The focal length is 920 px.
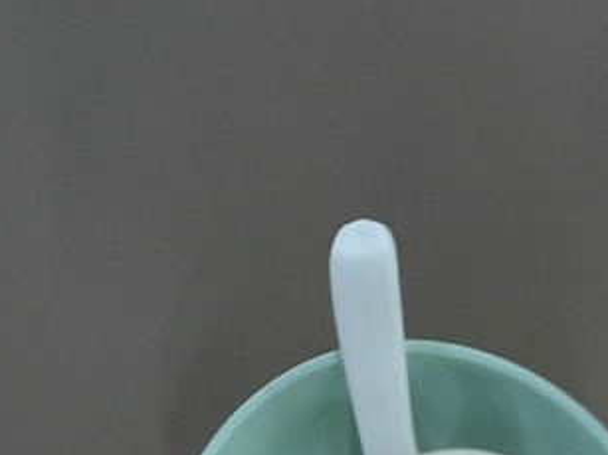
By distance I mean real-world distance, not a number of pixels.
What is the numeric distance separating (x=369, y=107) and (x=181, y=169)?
0.227 ft

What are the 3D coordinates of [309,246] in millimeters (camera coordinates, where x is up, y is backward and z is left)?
(-6, -305, -2)

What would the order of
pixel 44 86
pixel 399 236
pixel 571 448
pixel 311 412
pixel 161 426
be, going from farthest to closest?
pixel 44 86 → pixel 161 426 → pixel 399 236 → pixel 311 412 → pixel 571 448

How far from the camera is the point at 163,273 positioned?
0.32 metres

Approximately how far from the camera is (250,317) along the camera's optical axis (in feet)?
1.02

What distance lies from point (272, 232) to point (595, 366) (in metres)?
0.11

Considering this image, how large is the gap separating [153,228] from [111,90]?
52 millimetres

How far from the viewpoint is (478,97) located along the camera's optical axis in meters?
0.29

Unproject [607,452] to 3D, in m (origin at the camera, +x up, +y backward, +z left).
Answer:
(-0.058, -0.233, -0.078)

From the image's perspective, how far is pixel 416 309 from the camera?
29.3 centimetres

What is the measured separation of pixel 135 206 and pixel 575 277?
15.1 cm

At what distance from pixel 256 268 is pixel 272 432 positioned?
64mm

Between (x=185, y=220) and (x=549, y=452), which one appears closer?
(x=549, y=452)

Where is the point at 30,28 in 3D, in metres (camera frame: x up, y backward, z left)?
(0.073, -0.342, 0.099)

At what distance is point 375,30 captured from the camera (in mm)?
302

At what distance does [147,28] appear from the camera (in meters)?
0.33

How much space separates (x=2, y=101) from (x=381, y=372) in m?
0.18

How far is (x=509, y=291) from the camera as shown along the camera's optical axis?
284mm

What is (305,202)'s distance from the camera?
30.6cm

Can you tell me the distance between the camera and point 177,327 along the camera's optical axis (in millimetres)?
318

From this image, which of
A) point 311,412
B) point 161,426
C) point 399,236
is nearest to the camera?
point 311,412

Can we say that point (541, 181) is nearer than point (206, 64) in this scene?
Yes
